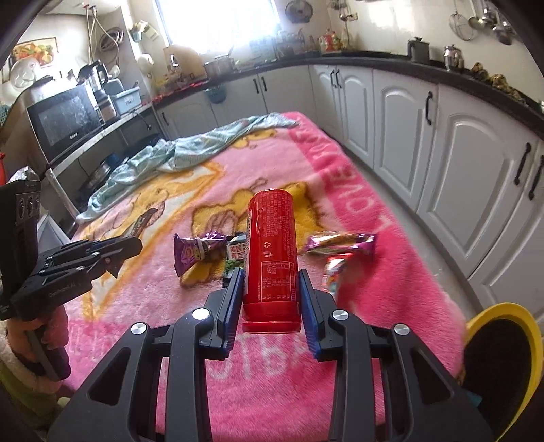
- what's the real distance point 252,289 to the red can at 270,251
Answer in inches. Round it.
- 1 inch
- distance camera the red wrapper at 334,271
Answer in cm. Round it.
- 20 centimetres
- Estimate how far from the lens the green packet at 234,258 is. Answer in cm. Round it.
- 25 centimetres
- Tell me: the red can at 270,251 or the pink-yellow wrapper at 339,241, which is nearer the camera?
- the red can
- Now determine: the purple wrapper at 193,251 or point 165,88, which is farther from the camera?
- point 165,88
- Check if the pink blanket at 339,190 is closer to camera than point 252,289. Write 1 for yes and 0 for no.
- 0
